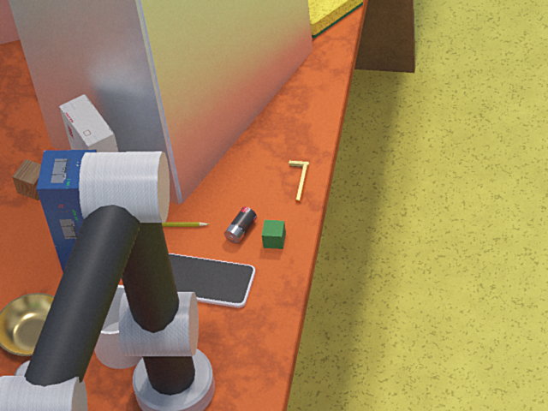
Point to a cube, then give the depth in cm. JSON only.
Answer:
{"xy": [273, 234], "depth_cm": 224.6}

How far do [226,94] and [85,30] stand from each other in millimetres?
269

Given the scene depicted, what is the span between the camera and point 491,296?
2991 millimetres

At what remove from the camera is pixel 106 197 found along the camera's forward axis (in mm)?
1769

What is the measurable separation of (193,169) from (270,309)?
256 mm

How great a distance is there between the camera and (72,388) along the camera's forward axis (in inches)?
68.31

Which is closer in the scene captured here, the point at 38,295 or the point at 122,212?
the point at 122,212

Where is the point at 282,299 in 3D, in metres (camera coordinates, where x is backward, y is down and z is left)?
(-2.208, 0.130, -0.011)

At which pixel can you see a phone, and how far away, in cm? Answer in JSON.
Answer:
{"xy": [213, 279], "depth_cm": 223.0}

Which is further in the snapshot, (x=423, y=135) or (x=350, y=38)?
(x=423, y=135)

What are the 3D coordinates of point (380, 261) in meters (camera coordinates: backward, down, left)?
(-3.067, 0.108, -0.205)

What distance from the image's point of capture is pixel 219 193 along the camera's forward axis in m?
2.34

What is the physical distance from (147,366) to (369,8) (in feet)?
4.57

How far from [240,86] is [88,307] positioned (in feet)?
2.21

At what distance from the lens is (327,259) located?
3081mm

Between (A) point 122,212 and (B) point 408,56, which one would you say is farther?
(B) point 408,56

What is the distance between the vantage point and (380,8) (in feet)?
10.65

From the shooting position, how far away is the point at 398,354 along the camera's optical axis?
2928 millimetres

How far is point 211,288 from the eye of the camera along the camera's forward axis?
7.284ft
